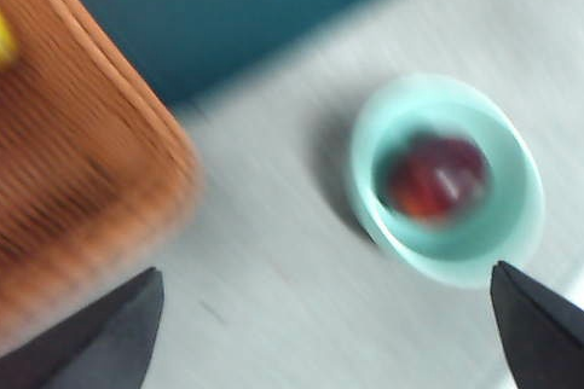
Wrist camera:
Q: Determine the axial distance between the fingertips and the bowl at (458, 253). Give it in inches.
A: 7.7 inches.
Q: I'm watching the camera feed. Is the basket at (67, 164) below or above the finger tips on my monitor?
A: Above.
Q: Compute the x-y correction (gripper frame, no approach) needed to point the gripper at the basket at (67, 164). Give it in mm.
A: Left: 144 millimetres, down: 43 millimetres.
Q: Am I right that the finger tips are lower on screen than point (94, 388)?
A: No.
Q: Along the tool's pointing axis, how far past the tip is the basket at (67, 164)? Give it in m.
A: 0.174 metres.
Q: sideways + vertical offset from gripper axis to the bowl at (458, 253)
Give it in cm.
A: Right: 8.0 centimetres, down: 11.2 centimetres.
